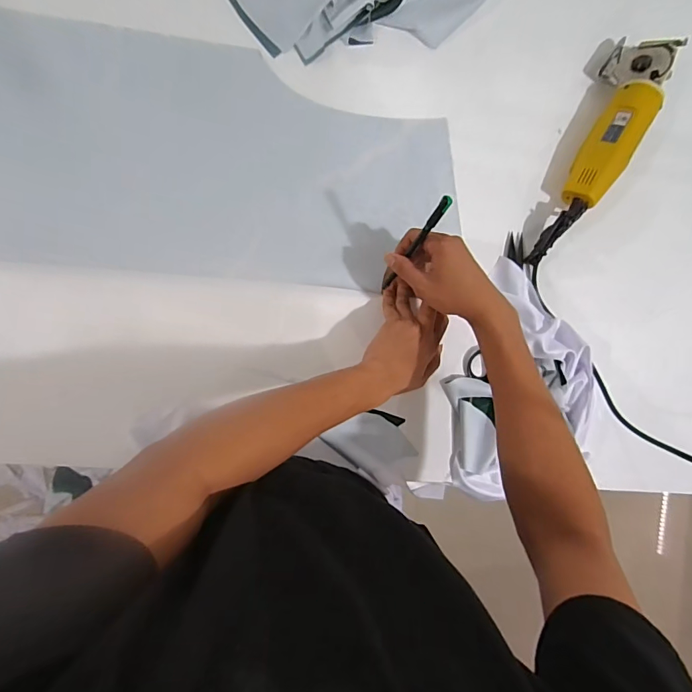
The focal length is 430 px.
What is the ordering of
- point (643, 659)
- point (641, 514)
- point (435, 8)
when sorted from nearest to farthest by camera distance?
point (643, 659)
point (435, 8)
point (641, 514)

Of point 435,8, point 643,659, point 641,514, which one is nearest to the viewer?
point 643,659

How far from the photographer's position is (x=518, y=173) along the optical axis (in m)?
0.611

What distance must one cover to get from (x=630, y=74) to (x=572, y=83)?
0.071 m

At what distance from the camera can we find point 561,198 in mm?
606

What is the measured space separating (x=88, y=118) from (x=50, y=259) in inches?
7.19

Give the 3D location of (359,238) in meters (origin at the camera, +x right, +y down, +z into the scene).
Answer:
(0.018, -0.139, 0.562)

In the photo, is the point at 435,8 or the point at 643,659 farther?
the point at 435,8

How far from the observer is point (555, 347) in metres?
0.570

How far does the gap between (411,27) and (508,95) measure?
0.525 ft

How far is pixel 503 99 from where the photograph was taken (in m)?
0.604

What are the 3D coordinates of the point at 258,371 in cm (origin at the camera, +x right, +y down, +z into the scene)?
(-11.1, 3.2, 54.9)

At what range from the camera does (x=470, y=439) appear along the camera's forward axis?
577mm

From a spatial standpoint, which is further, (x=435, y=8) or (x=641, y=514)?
(x=641, y=514)

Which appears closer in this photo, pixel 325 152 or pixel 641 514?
pixel 325 152

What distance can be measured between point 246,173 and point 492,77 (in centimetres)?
36.5

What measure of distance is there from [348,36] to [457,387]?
1.574 feet

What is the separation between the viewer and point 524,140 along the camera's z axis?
0.608m

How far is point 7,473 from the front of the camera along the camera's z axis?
1262 mm

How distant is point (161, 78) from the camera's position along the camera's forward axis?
546 mm

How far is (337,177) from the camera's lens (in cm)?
55.7

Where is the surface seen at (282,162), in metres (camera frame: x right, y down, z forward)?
(-0.083, -0.241, 0.571)

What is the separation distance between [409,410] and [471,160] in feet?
1.177
